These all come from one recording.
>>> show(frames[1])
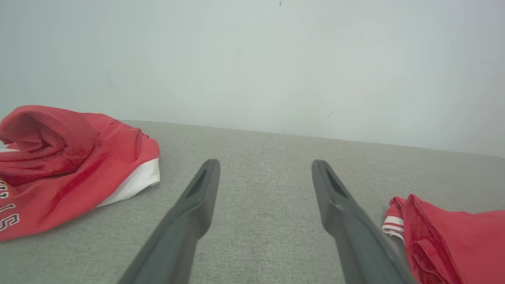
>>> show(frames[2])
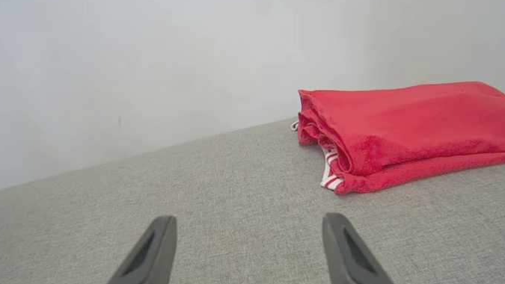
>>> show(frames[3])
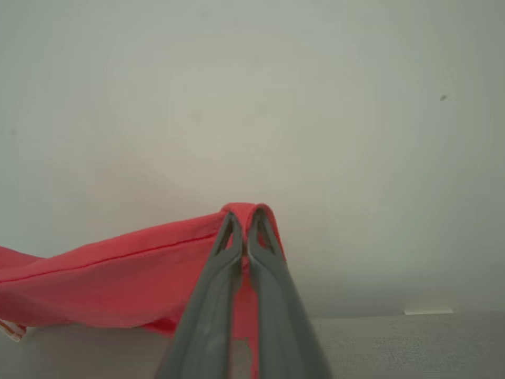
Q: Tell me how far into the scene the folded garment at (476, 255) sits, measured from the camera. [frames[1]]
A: In camera coordinates, the folded garment at (476, 255) has a depth of 18.9cm.
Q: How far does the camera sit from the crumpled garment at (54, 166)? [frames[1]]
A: Along the camera's viewing axis, the crumpled garment at (54, 166) is 22.6cm out.
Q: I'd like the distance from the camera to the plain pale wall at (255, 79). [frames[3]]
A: The z-distance from the camera to the plain pale wall at (255, 79) is 30.2cm.
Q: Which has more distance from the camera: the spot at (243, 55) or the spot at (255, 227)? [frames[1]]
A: Comparing how far the spot at (255, 227) and the spot at (243, 55) are from the camera, the farther is the spot at (243, 55).
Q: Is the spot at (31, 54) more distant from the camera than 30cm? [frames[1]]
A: yes
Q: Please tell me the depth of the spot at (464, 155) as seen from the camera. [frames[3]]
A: The spot at (464, 155) sits 29.8cm from the camera.
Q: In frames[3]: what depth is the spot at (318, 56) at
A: By my estimate, the spot at (318, 56) is 28.2cm from the camera.
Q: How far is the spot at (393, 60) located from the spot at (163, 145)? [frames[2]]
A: The segment joining the spot at (393, 60) and the spot at (163, 145) has a length of 41.4cm.
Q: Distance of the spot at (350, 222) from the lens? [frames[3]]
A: In camera coordinates, the spot at (350, 222) has a depth of 35.8cm.
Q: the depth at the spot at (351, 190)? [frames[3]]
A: The distance from the camera to the spot at (351, 190) comes out to 33.8cm.
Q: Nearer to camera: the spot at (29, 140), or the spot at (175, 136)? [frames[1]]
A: Comparing the spot at (29, 140) and the spot at (175, 136), the smaller distance from the camera belongs to the spot at (29, 140).
